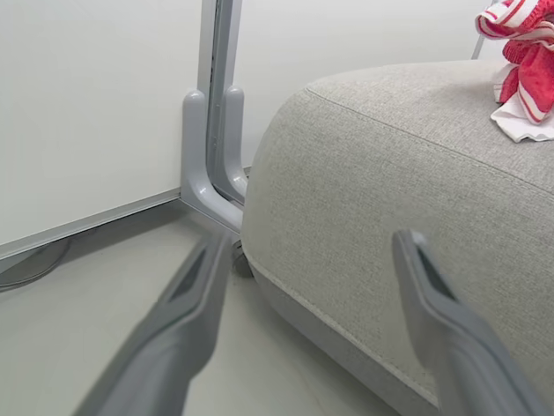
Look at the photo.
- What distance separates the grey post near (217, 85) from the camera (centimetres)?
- 69.7 centimetres
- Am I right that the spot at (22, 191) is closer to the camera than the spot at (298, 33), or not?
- yes
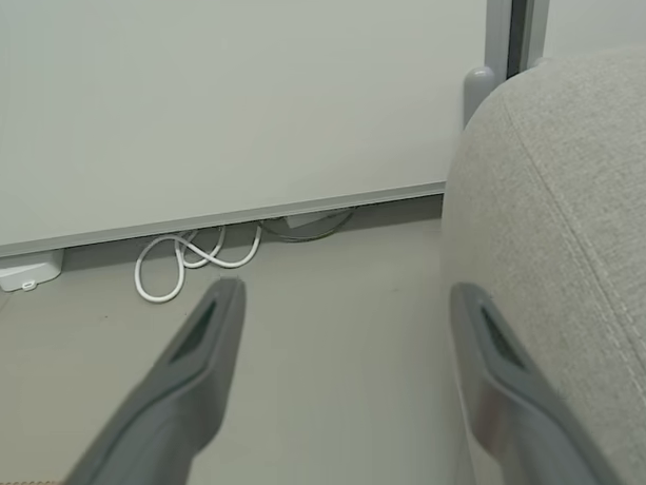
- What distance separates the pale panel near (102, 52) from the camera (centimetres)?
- 62.0 centimetres
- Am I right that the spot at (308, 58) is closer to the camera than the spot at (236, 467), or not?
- no
